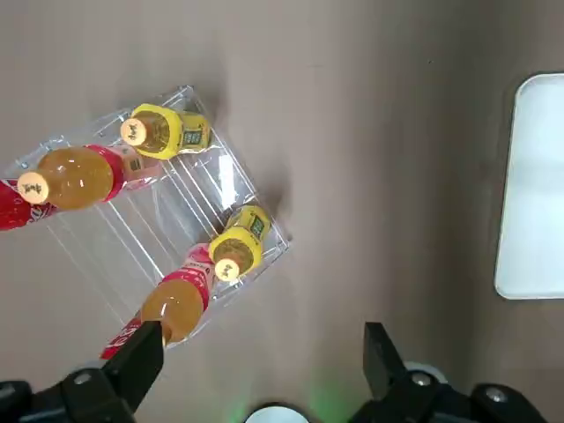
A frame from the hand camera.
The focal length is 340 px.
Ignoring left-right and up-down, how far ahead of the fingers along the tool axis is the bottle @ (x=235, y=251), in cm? 25.5 cm
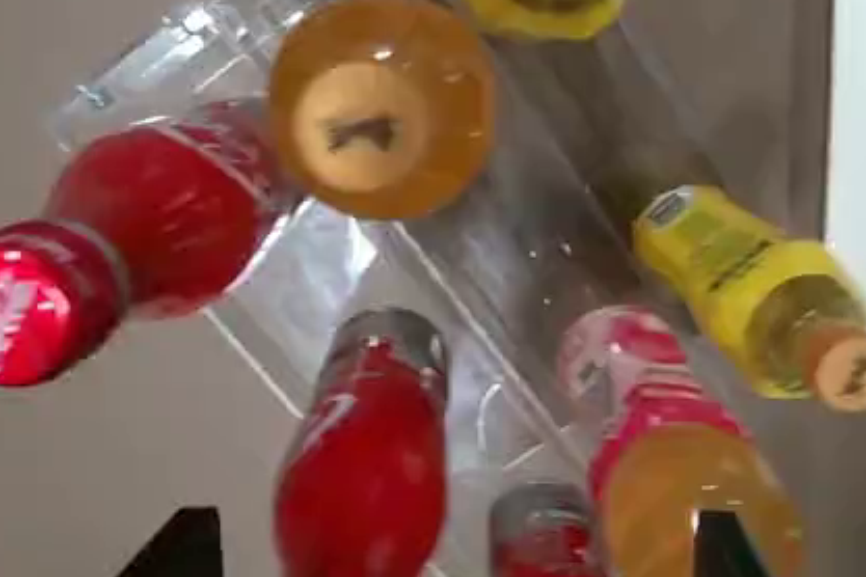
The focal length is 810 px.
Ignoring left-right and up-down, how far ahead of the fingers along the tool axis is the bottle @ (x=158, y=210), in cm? 3.1 cm
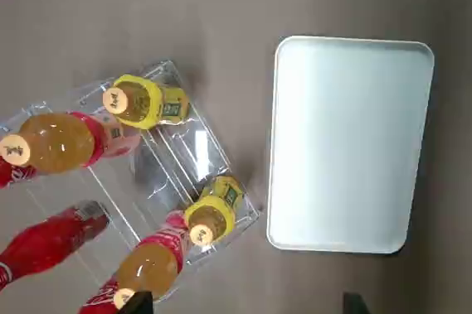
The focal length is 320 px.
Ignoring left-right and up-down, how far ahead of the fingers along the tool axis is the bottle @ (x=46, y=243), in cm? 18.9 cm
